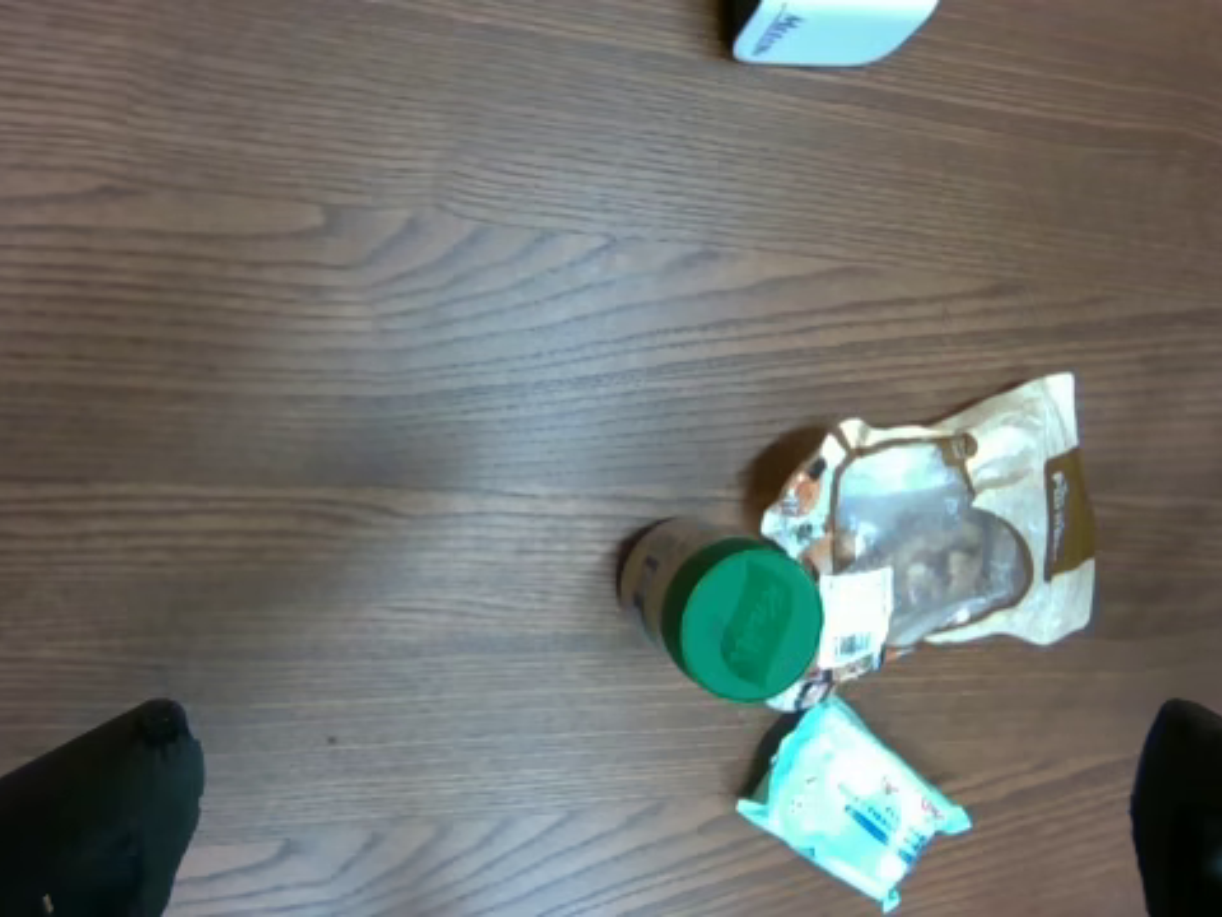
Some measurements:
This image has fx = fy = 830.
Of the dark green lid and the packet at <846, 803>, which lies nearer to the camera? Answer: the dark green lid
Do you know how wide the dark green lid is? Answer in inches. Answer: 2.6 inches
